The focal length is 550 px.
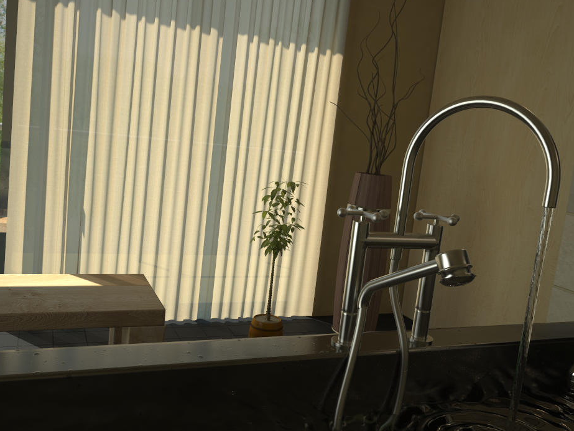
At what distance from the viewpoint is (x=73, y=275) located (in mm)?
2441

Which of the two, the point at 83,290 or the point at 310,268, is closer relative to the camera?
the point at 83,290

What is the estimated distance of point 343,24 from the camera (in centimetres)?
323

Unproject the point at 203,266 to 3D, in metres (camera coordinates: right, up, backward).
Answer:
(-0.48, -0.29, -3.14)

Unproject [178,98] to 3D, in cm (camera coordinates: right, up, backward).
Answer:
(-58, 62, -290)

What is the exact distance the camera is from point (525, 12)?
293cm

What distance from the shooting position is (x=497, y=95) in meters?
3.09

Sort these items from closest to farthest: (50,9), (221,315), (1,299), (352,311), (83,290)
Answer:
(352,311)
(1,299)
(83,290)
(50,9)
(221,315)

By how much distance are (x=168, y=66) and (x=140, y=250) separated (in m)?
0.99

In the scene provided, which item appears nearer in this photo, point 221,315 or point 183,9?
point 183,9

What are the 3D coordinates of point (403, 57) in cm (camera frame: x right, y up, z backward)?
(73, 99, -347)

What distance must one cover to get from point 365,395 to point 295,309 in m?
2.46

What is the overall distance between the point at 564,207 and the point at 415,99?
1.24 meters

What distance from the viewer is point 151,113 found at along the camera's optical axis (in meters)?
2.88

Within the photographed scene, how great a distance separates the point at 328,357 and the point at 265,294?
239 cm

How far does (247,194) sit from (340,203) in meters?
0.64

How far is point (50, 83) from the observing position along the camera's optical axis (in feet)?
8.67

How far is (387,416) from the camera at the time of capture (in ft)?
3.25

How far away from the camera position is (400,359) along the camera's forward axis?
3.31 feet

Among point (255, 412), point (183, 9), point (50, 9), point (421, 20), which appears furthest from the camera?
point (421, 20)

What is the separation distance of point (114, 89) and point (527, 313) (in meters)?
2.41

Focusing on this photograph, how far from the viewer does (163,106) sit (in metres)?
2.88

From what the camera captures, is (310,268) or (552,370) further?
(310,268)
